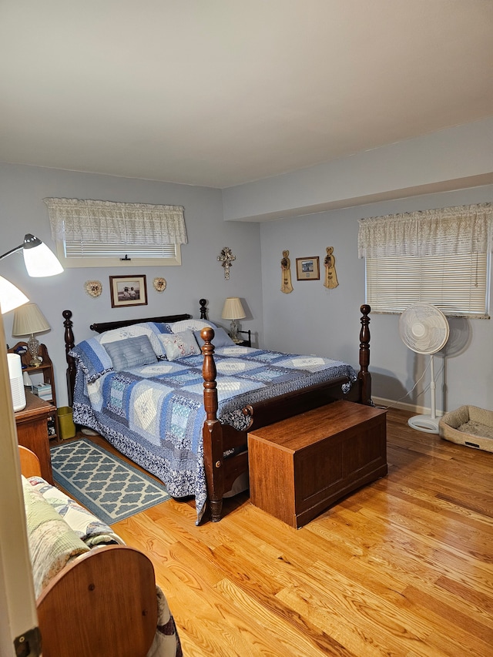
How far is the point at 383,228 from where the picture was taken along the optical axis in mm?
4523

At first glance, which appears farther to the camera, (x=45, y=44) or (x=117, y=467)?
(x=117, y=467)

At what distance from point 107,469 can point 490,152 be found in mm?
3660

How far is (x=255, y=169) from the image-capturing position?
4.33 metres

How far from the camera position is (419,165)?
11.5ft

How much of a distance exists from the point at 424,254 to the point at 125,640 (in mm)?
3993

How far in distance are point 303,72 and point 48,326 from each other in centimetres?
300

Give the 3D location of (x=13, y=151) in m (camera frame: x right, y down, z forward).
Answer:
(-1.81, -1.38, 3.47)

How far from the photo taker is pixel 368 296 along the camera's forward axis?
4785 millimetres

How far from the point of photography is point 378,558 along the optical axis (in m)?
2.33

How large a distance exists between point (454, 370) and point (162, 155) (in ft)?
10.7

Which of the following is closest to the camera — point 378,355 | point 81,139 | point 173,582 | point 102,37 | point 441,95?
point 102,37

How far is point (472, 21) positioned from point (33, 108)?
7.61 ft

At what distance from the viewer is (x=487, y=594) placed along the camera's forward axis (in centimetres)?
205

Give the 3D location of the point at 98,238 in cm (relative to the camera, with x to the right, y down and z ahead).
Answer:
(-145, -89, 439)

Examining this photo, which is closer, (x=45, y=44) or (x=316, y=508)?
(x=45, y=44)

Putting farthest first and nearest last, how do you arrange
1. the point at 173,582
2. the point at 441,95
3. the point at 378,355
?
the point at 378,355 → the point at 441,95 → the point at 173,582

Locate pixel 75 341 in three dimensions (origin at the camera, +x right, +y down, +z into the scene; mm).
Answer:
(-1655, 126, 4301)

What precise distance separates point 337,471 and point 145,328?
2.43m

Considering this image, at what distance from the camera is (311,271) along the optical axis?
5.31m

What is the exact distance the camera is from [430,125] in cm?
321

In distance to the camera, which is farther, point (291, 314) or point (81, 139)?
point (291, 314)

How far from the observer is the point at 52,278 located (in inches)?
162
